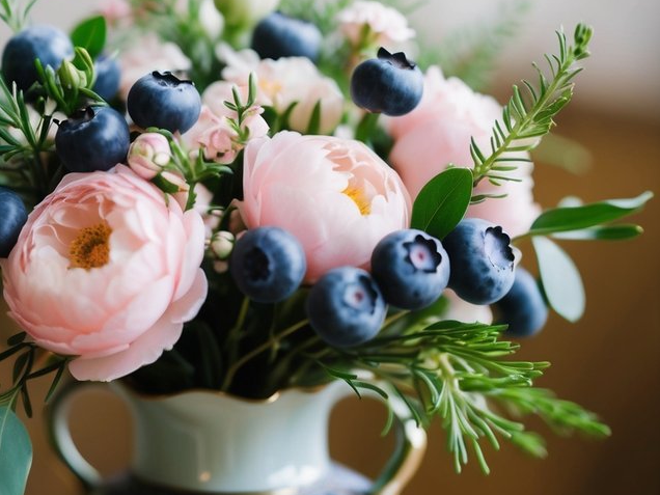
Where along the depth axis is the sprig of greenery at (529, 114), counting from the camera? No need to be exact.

0.47 metres

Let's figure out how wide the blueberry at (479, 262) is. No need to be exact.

0.02 metres

